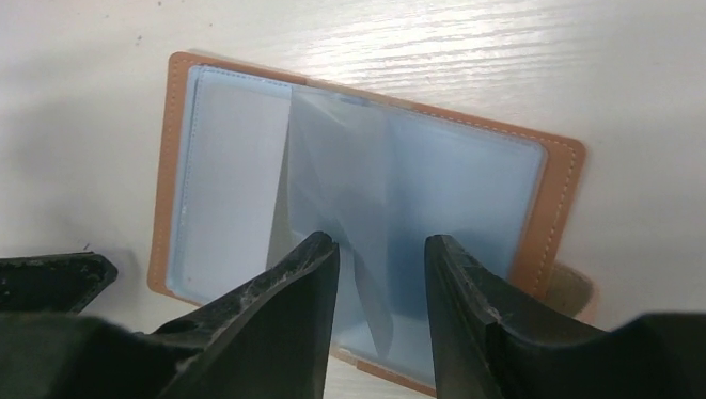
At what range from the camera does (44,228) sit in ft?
0.789

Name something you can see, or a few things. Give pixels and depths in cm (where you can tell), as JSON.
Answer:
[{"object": "raised clear sleeve leaf", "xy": [334, 170]}, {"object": "card holder", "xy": [452, 180], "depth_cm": 15.8}]

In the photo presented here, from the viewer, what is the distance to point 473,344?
2.98 inches

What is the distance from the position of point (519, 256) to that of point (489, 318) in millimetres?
85

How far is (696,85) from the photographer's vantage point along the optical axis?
5.09 inches

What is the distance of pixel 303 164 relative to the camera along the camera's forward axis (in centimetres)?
17.7

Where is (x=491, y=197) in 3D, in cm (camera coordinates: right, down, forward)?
(4.8, -0.1, 15.5)

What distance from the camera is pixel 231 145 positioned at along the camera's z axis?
0.191 m

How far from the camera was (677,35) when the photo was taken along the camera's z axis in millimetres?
129

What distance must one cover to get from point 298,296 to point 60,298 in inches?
5.63

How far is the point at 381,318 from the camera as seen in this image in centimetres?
17.4

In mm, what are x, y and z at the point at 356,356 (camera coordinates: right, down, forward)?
(2, 63, 186)

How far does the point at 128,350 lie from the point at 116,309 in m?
0.216

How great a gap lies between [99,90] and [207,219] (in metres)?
0.078

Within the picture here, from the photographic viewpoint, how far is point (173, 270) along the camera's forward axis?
21.2cm

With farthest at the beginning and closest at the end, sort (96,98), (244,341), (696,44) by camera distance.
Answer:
(96,98), (696,44), (244,341)

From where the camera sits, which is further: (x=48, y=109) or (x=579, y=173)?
(x=48, y=109)
